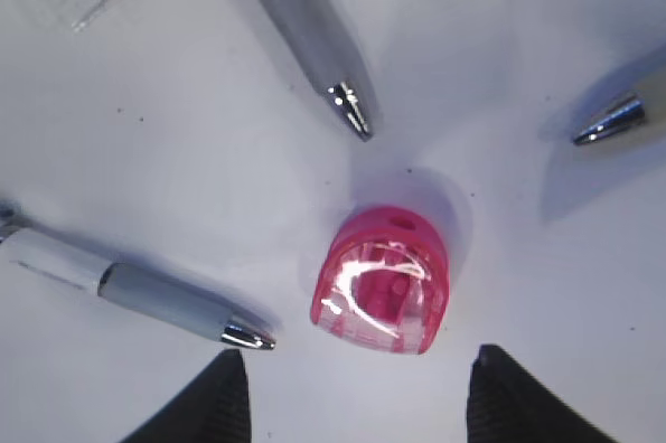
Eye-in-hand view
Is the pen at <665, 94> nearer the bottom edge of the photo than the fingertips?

No

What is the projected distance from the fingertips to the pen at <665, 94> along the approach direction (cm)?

2.9 centimetres

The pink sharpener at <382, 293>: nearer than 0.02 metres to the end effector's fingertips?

No

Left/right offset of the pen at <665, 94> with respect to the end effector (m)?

0.072 metres to the right

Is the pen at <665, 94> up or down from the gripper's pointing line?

Up

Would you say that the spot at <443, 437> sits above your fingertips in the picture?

No

